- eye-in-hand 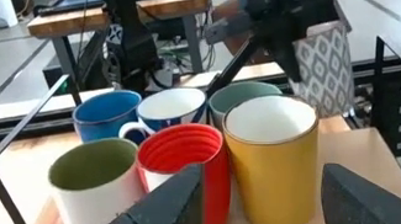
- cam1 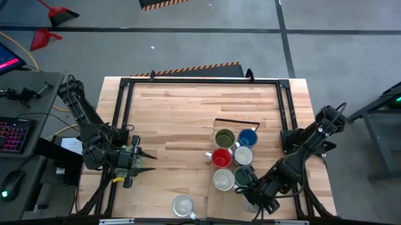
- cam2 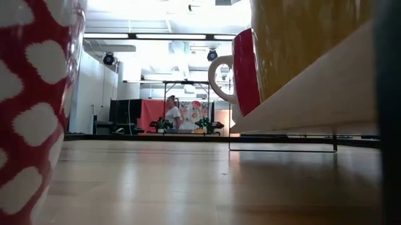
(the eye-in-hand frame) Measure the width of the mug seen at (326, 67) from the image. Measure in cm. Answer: 6.3 centimeters
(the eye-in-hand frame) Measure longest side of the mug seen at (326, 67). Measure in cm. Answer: 11.2 centimeters
